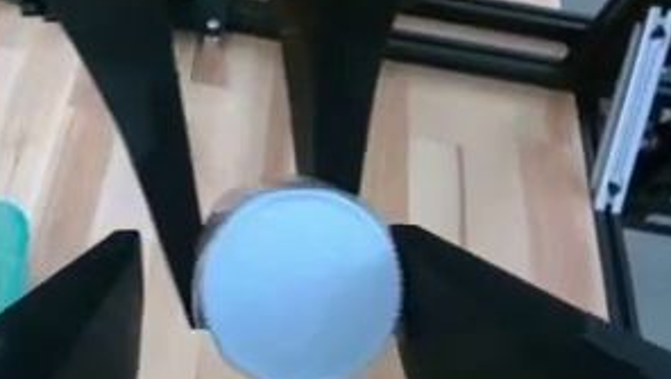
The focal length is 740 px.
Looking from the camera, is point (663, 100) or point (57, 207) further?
point (663, 100)

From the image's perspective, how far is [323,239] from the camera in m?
0.10

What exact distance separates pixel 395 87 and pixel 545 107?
0.13m

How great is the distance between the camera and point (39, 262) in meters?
0.47

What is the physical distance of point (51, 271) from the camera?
471mm

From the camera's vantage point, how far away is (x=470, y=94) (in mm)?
639

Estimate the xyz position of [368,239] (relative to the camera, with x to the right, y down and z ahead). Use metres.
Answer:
(0.004, 0.006, 0.100)

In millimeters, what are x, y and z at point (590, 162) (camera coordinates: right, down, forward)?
(198, -23, 632)

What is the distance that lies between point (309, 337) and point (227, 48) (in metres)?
0.53

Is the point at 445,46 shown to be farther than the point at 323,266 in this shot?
Yes

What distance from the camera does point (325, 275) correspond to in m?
0.10

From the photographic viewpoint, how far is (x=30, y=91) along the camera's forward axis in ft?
1.75

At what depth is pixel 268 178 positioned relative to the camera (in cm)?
55.0

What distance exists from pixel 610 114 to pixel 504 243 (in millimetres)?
139

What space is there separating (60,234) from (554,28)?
17.91 inches

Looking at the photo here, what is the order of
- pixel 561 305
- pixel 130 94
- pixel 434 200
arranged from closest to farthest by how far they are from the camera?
pixel 561 305 < pixel 130 94 < pixel 434 200

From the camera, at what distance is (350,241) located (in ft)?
0.33

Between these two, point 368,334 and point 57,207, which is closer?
point 368,334

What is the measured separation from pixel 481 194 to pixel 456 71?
11.8 centimetres

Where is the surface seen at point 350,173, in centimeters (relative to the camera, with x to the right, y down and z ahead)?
(0.2, -0.3, 15.6)

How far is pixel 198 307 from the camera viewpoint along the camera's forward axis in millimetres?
99

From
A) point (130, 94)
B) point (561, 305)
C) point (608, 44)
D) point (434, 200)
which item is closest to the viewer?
point (561, 305)

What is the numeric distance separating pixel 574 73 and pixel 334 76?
556mm
